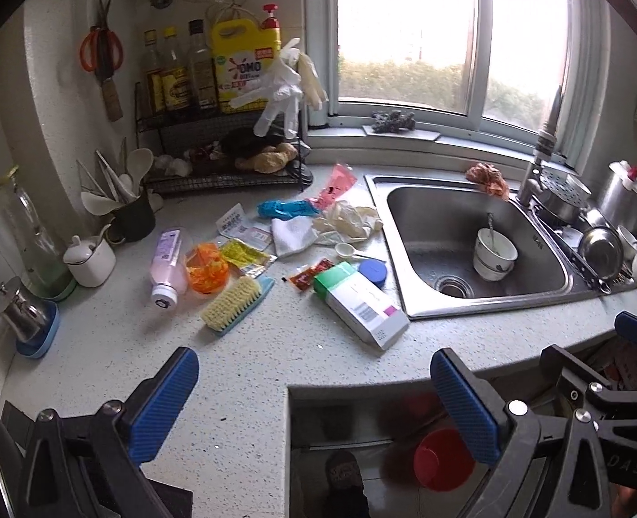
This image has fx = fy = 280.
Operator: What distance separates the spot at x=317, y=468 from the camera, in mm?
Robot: ~752 millimeters.
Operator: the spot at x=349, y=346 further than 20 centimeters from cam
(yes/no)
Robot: Yes.
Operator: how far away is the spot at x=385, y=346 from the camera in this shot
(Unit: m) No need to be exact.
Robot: ~0.31 meters.
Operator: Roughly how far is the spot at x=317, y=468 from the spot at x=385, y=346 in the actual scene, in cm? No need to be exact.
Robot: ~78 centimeters.
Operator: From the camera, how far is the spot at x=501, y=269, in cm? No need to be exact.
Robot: ~58 centimeters.
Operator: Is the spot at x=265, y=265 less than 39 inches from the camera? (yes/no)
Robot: Yes.
